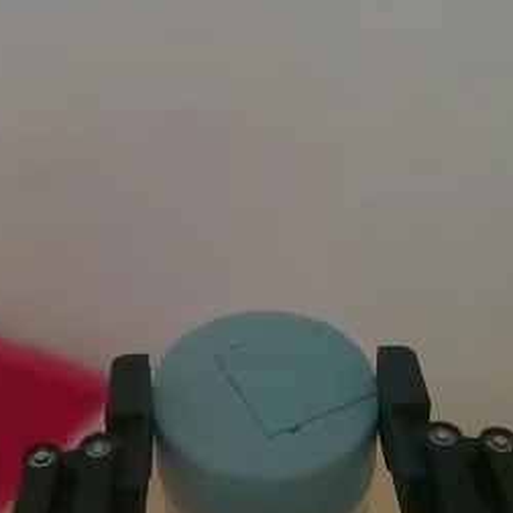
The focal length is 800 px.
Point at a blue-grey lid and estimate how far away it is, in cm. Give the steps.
Position in the image: (265, 402)
Edges: (157, 436), (374, 424)
Apparent span = sqrt((374 - 157)^2 + (436 - 424)^2) = 217 px
Actual span ≈ 4.3 cm
Distance from the camera = focal length * actual span / apparent span = 800 * 4.3 / 217 = 15.9 cm
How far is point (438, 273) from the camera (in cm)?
36.8
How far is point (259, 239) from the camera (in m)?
0.400
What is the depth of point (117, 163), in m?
0.418
